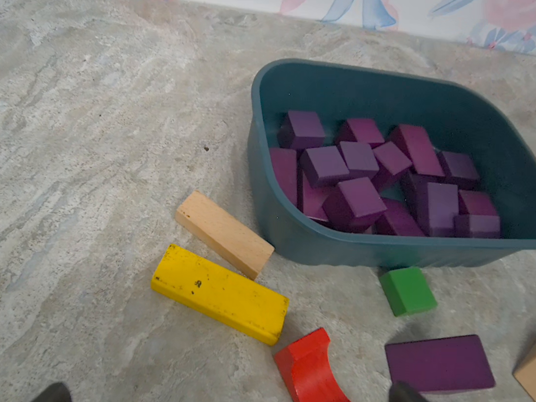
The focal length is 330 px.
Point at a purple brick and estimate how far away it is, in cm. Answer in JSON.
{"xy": [438, 363], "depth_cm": 21.0}
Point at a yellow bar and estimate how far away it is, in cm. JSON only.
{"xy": [218, 292], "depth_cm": 21.5}
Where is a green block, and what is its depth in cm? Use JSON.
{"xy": [408, 290], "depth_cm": 24.6}
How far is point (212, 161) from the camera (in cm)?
28.9
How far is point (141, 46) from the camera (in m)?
0.35
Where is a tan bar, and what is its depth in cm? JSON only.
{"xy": [223, 235], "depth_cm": 23.7}
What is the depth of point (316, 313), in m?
0.24
